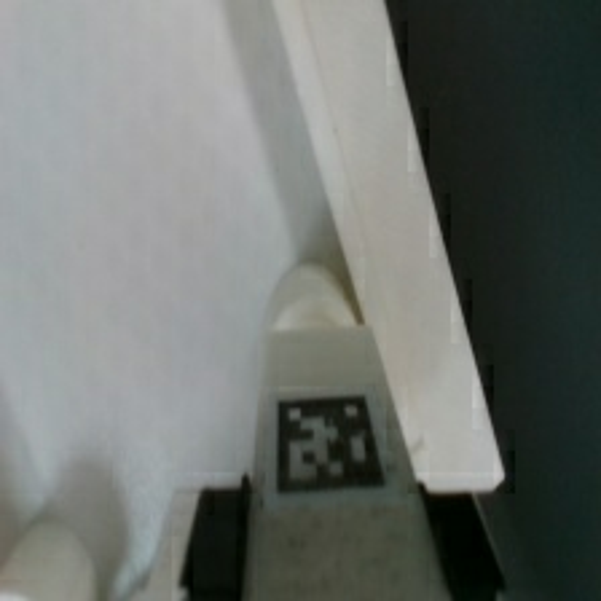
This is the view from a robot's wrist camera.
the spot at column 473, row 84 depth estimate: 14.8 centimetres
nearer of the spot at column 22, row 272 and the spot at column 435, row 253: the spot at column 435, row 253
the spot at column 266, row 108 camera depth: 14.3 centimetres
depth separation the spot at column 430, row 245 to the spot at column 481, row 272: 3.0 centimetres
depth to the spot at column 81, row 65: 14.0 centimetres
